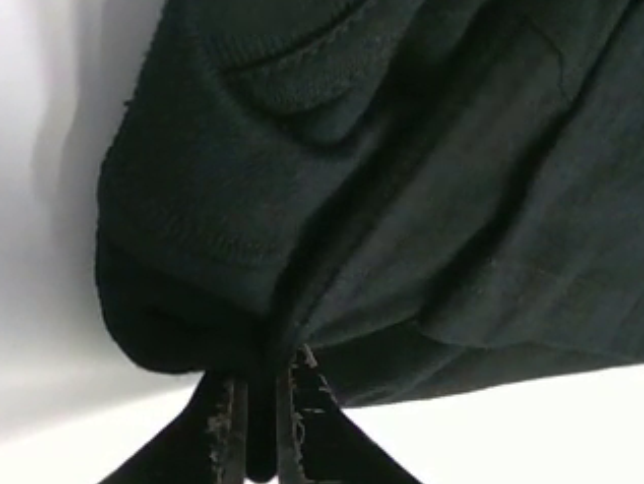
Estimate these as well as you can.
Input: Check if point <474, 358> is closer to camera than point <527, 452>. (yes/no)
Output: yes
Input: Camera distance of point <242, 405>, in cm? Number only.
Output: 11.0
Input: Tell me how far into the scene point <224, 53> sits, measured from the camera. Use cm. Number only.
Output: 9.9
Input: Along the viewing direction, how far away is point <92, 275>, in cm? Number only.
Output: 11.4
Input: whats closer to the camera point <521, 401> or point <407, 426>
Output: point <407, 426>
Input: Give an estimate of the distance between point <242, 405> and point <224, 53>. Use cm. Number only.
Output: 4.8
